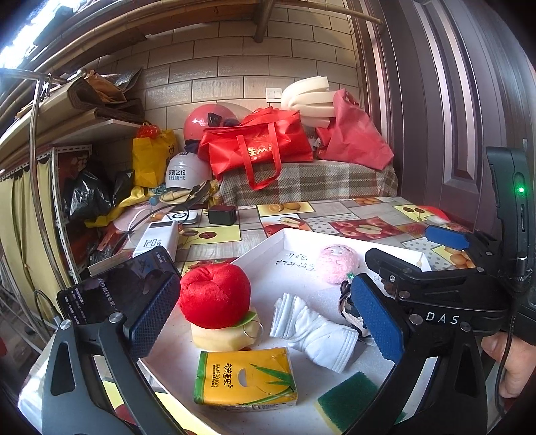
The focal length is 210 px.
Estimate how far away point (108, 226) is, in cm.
78.3
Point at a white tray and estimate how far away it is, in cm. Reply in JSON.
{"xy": [261, 249], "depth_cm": 31.0}
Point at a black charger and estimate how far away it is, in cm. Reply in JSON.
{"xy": [222, 214], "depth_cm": 50.7}
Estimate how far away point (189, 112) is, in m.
0.93
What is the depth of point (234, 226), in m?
0.50
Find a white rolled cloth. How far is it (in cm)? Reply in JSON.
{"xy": [312, 330], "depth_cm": 15.3}
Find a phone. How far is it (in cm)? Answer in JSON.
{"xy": [117, 288], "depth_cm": 17.6}
